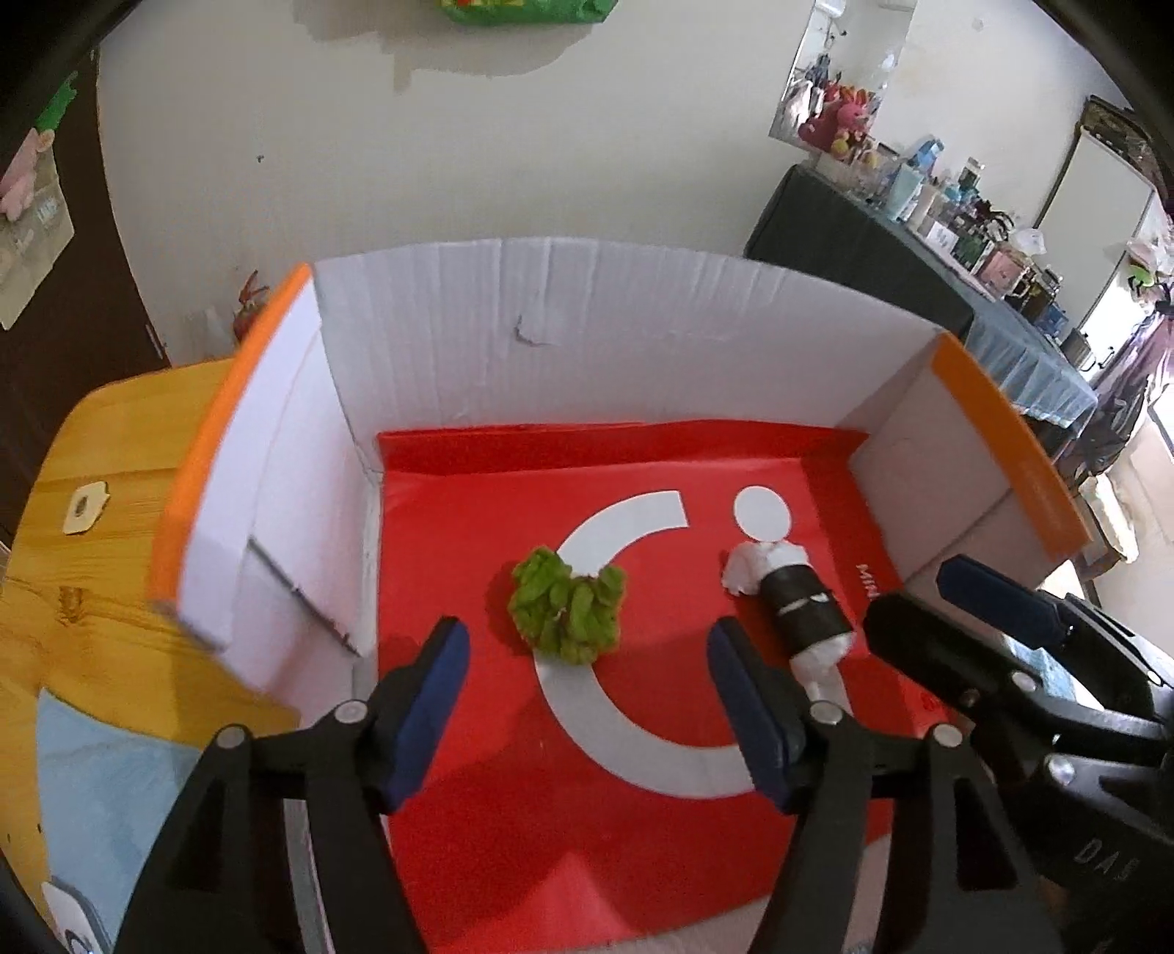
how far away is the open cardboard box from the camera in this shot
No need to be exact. 15 centimeters.
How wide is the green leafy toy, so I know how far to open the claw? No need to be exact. Best guess: 4 centimeters.
